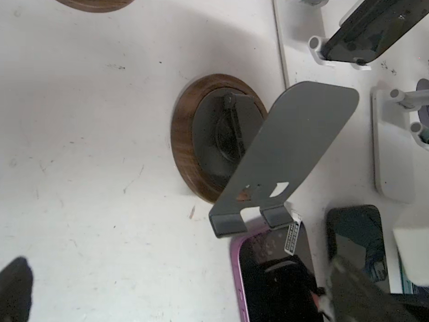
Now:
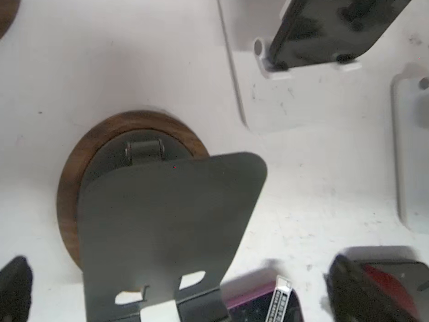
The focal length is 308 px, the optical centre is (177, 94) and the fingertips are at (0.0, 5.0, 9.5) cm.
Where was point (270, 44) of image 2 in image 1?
[327, 41]
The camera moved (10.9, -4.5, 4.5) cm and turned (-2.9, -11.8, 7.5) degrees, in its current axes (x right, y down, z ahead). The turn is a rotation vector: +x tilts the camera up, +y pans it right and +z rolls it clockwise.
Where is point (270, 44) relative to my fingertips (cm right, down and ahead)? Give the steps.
Same point in image 1: (327, 41)
Lens distortion: small
With the camera's turn undone = (327, 41) rotated by (2.9, 11.8, -7.5) degrees = (407, -10)
Shift in x = 407 - 270 = 137 px
Pixels from centre = 407 - 177 = 230 px
Depth = (focal length · move right - pixels from centre · move ahead) / shift = (308 · 10.9 - 230 · 4.5) / 137 = (3357.2 - 1035) / 137 = 2322.2 / 137 = 17.0 cm
Right of the camera = (x - centre x) · depth / focal length = (270 - 177) · 17.0 / 308 = 5.1 cm
Down from the camera = (y - centre y) · depth / focal length = (44 - 94) · 17.0 / 308 = -2.8 cm
Offset = (right, down, depth) - fingertips = (5.1, -2.8, 17.0) - (0.0, 5.0, 9.5) = (5.1, -7.8, 7.5) cm
Would closing now pinch that exact spot? no
